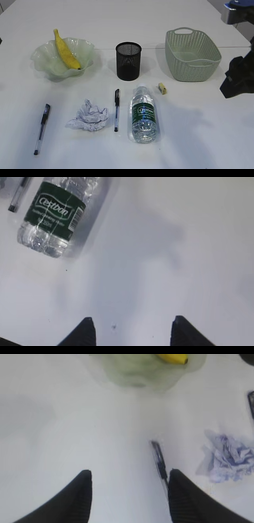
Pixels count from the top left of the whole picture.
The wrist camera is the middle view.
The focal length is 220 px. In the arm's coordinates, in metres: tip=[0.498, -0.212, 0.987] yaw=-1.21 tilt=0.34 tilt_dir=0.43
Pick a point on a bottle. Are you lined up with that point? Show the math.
Bottle: at (53, 213)
Where the gripper would land: (132, 282)
Gap right in the picture ≈ -0.093 m
Gap up in the picture ≈ 0.088 m
Picture right, in the arm's axes = (cos(yaw), sin(yaw)) = (cos(-1.21), sin(-1.21)) = (0.353, -0.936)
Picture up, in the arm's axes = (-sin(yaw), cos(yaw)) = (0.936, 0.353)
Move = gap right × picture right + gap up × picture up = -0.093 × (0.353, -0.936) + 0.088 × (0.936, 0.353) = (0.050, 0.118) m
New position = tip + move = (0.498, -0.212) + (0.050, 0.118) = (0.548, -0.094) m
Distance to move = √(0.050² + 0.118²) = 0.128 m
Lined up (within 0.02 m)? 0.128 ≥ 0.02, so no
